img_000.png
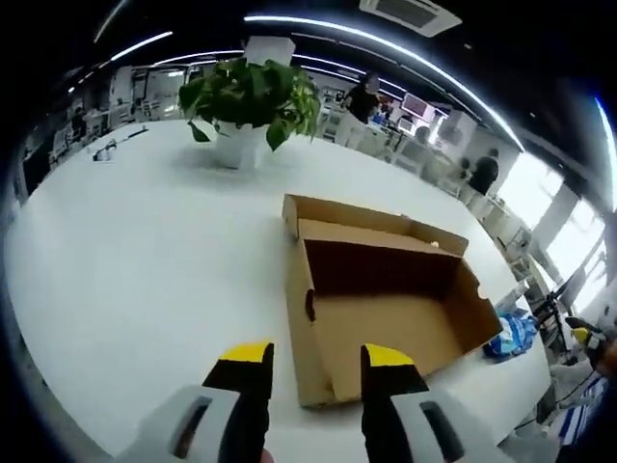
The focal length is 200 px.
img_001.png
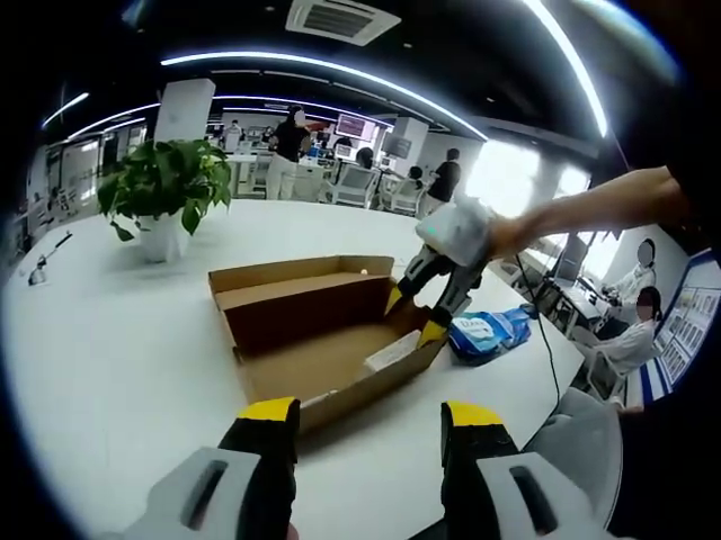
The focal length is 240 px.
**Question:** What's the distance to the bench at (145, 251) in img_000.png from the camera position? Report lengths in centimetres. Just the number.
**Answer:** 22.5

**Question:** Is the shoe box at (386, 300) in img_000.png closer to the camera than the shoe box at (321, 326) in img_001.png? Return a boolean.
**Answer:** True

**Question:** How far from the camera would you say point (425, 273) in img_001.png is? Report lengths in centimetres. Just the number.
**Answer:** 32.1

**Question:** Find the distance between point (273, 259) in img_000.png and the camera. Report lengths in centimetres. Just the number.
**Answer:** 29.3

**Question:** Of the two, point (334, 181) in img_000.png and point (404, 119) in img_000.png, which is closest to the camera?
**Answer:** point (334, 181) in img_000.png

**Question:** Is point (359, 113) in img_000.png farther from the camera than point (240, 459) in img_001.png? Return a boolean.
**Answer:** True

